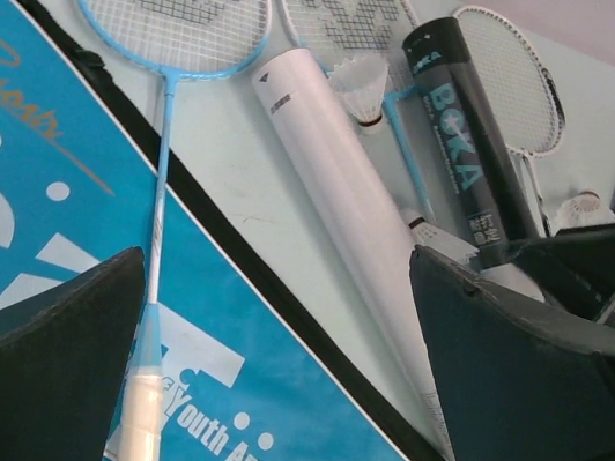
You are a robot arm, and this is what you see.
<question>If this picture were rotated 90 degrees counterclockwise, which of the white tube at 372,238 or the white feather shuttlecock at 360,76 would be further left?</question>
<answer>the white feather shuttlecock</answer>
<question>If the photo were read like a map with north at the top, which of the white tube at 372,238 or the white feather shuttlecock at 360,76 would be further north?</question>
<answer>the white feather shuttlecock</answer>
